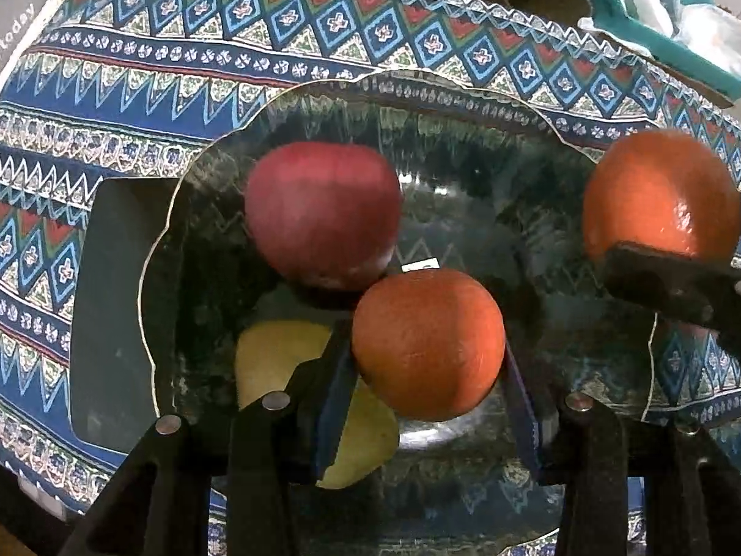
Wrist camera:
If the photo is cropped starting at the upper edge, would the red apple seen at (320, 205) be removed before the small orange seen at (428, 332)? yes
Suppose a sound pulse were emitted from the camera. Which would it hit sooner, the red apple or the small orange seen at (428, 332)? the small orange
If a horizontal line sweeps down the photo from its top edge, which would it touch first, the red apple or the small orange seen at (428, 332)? the red apple
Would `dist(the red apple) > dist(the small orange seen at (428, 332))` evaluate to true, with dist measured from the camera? yes
